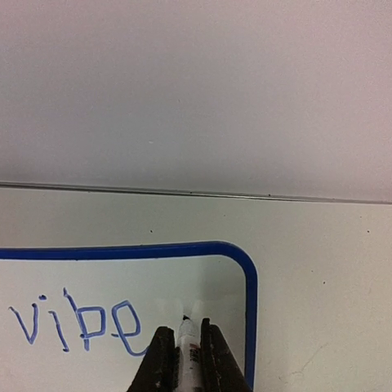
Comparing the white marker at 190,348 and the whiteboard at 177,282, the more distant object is the whiteboard.
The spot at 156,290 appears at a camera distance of 13.1 cm.
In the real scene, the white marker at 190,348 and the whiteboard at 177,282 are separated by 5.1 cm, point to point.
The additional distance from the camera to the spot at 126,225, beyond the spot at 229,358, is 39.4 cm.
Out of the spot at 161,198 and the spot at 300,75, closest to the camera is the spot at 300,75.
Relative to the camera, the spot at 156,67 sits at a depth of 43.1 cm.
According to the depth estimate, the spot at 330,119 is 43.2 cm from the camera.
